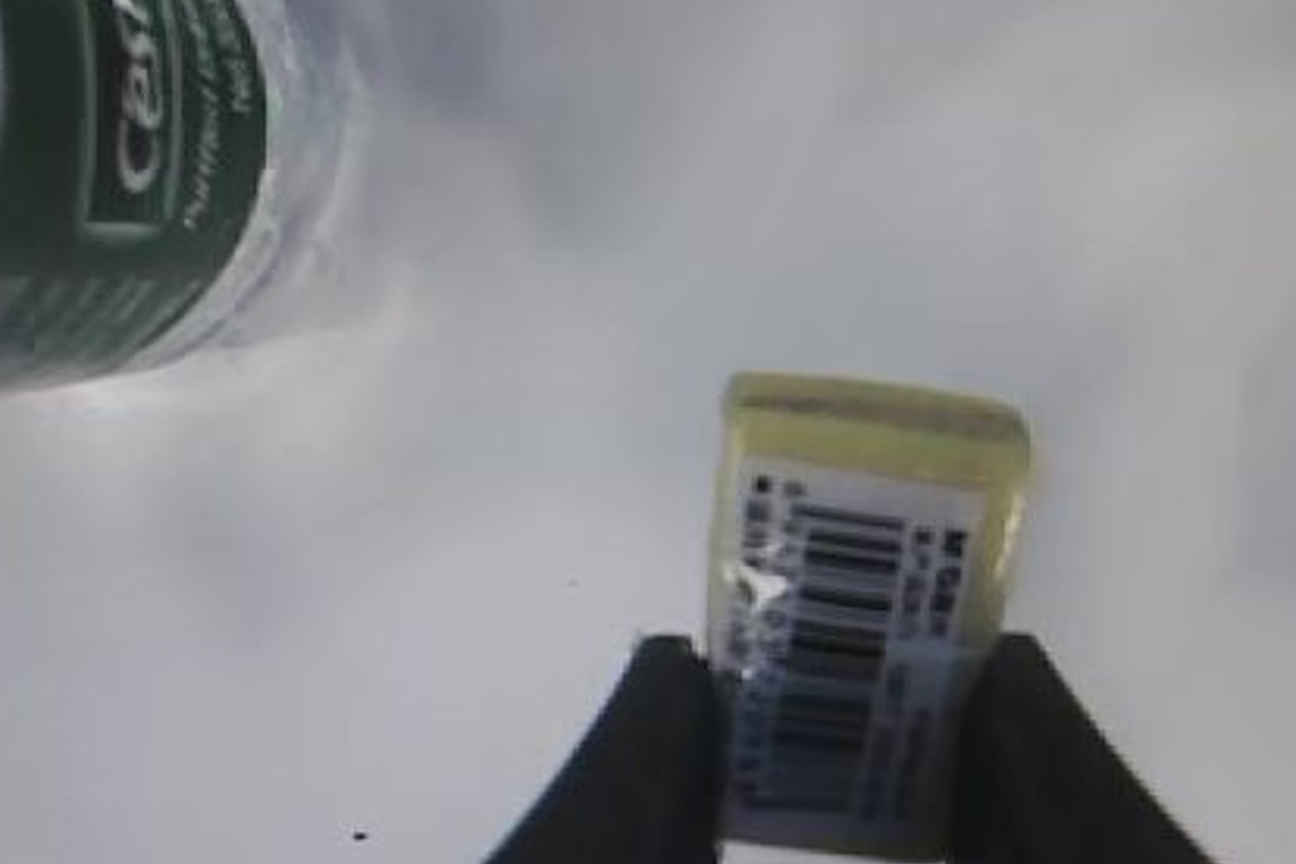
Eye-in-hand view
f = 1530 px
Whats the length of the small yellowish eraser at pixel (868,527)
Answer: 3 cm, roughly.
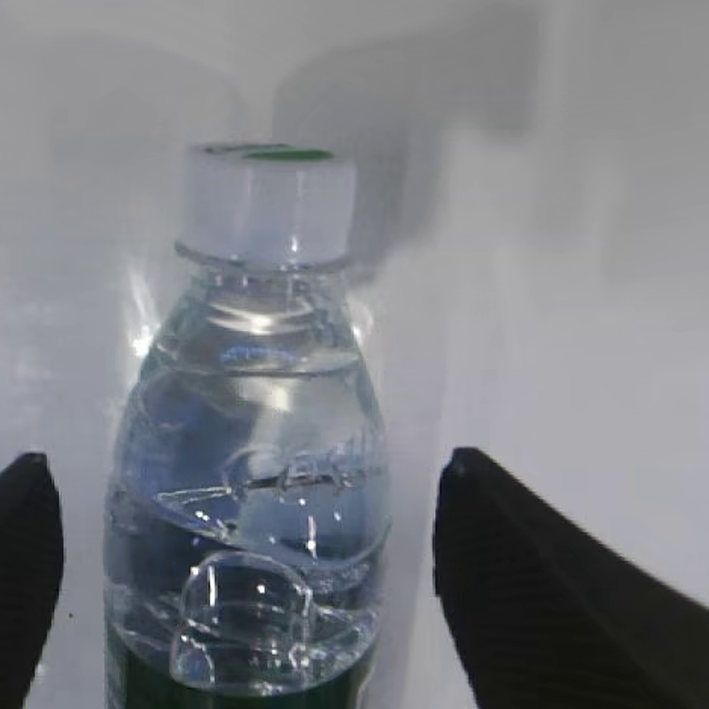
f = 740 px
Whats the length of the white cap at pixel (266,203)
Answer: 4 cm, roughly.
